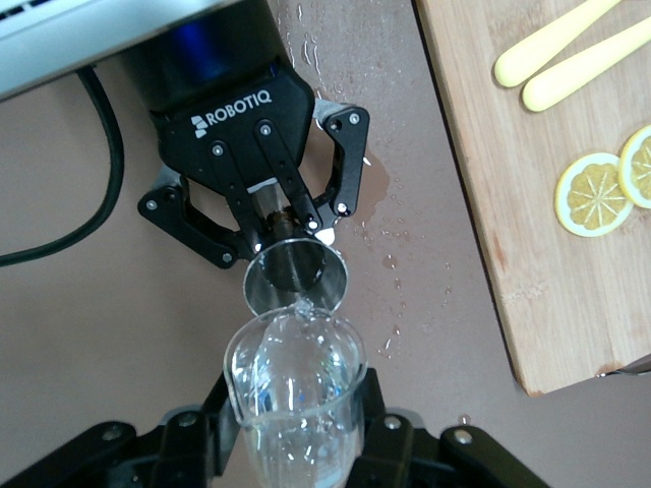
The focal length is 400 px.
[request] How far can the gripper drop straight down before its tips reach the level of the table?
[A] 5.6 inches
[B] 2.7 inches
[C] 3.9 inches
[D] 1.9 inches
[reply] A
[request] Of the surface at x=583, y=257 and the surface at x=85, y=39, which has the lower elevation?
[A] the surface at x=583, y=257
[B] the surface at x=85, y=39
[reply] A
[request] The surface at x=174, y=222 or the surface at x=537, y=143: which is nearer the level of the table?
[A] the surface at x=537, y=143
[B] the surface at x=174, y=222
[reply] A
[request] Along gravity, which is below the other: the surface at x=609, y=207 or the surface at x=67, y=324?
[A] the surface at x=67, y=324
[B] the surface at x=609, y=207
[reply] A
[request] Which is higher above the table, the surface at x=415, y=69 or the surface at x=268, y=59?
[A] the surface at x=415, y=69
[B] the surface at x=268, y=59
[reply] B
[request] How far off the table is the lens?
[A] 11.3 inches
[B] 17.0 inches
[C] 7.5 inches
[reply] A
